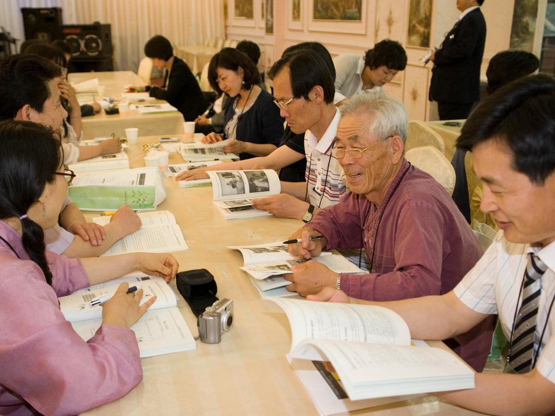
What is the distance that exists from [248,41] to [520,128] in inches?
208

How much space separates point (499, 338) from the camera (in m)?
1.79

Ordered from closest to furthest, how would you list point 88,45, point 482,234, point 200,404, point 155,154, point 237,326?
point 200,404
point 237,326
point 482,234
point 155,154
point 88,45

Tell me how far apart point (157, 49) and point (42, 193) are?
4343mm

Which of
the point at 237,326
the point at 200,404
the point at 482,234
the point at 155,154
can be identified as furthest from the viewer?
the point at 155,154

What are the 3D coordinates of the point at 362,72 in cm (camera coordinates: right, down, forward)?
(70, -111, 439)

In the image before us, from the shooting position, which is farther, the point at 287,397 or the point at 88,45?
the point at 88,45

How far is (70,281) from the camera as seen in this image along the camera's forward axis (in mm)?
1512

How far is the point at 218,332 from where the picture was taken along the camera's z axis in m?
1.27

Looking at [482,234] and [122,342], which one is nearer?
[122,342]

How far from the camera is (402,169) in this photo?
166 cm

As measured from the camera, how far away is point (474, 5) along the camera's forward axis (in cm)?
427

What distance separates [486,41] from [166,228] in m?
4.48

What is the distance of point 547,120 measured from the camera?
0.99 meters

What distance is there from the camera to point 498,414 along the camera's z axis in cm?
106

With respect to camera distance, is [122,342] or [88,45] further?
[88,45]

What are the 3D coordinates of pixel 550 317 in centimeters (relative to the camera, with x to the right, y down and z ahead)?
(57, 23, 113)

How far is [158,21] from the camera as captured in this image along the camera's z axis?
10.3m

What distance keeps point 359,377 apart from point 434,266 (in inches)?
26.2

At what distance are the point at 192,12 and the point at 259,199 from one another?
9.13 meters

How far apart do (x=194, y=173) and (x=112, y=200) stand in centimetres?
52

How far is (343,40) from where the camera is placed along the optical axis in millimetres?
6559

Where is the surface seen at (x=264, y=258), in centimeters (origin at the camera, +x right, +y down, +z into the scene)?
(-4, 17, 176)
